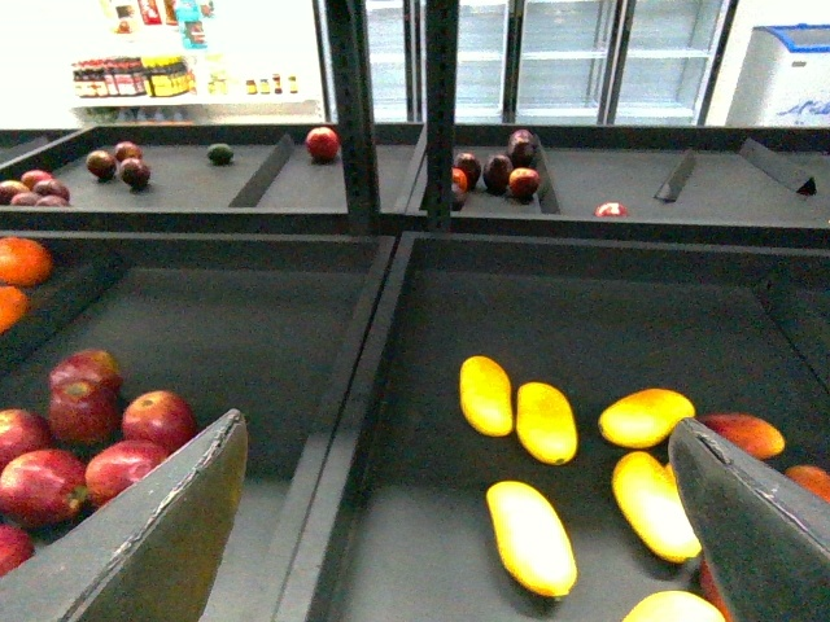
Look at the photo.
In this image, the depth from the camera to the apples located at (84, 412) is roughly 60 cm.
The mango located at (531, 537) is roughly 7 cm across.
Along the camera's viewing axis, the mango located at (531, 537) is 46 cm out.
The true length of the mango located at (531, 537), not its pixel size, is 11 cm.
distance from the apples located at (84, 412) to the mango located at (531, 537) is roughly 51 cm
